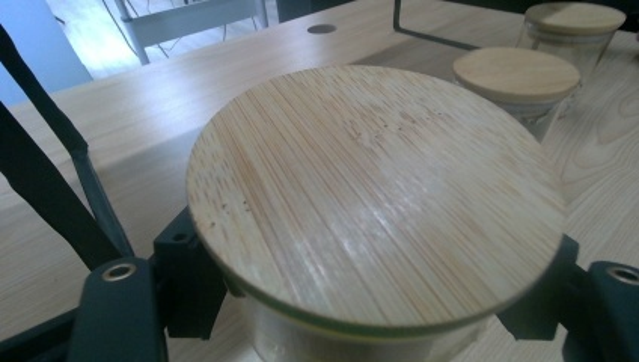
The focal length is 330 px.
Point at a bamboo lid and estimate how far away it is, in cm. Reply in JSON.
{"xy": [376, 199], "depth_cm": 7.2}
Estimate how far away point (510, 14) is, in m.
0.528
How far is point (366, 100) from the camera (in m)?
0.099
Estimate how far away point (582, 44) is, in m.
0.253
